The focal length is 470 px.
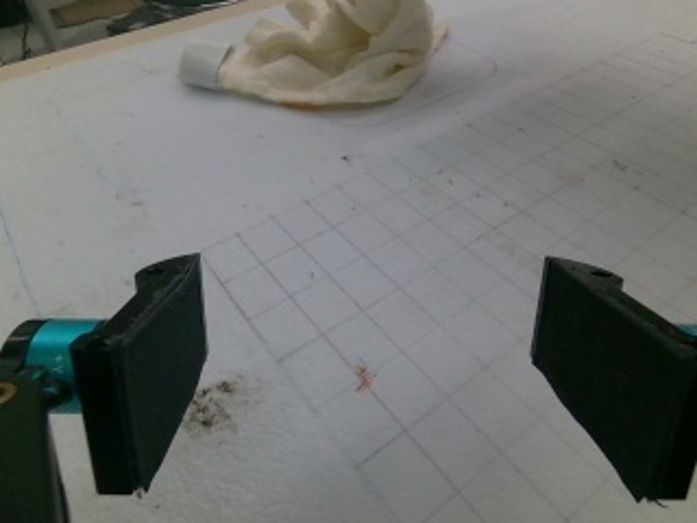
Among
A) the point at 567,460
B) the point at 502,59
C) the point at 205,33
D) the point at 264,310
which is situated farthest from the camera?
the point at 205,33

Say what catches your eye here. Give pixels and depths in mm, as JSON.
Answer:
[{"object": "cloth", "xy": [343, 49], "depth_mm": 317}, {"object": "mat", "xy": [430, 249], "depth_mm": 216}]

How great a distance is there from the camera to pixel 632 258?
213 mm

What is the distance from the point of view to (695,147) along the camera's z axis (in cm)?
27.6

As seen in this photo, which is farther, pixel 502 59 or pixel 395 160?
pixel 502 59

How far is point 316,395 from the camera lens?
0.163m

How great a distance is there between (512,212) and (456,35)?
229 mm

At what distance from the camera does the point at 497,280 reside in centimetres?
20.3

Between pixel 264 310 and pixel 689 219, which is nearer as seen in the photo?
pixel 264 310

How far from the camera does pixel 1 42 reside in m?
1.401

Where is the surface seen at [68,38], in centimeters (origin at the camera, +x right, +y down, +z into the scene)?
(-92.5, -73.9, 149.5)

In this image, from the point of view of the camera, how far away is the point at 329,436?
0.152 m

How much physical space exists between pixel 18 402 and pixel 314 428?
107 millimetres

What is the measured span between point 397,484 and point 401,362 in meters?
0.044

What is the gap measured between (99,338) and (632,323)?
0.081 m

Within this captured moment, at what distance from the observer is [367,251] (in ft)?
0.703

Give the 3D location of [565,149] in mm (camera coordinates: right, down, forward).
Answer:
(123, -64, 275)

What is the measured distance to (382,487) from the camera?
14.1 cm
